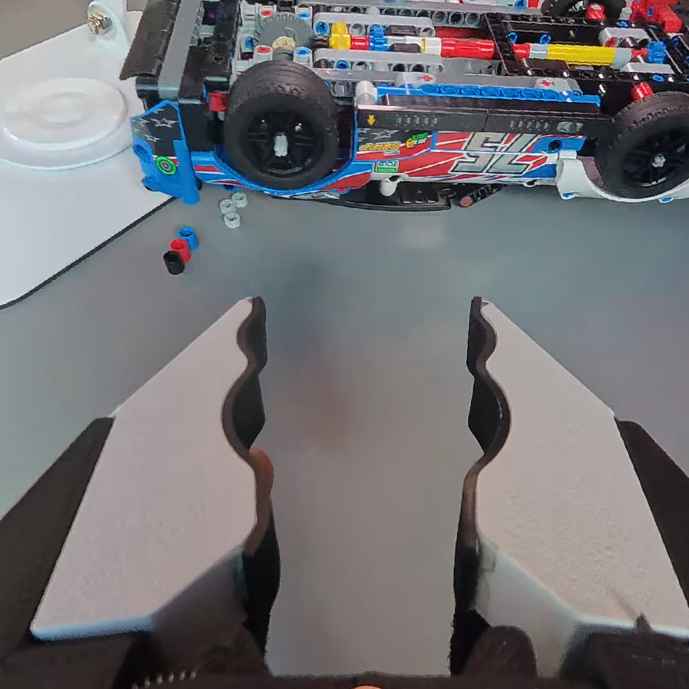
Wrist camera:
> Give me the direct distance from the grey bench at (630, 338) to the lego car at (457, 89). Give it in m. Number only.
0.126
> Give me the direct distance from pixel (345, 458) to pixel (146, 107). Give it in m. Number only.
0.148
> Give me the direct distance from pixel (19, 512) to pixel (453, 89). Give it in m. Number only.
0.199
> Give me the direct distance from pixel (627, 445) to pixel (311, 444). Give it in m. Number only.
0.128
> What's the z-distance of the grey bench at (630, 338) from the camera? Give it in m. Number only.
0.226
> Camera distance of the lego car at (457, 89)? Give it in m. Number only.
0.208
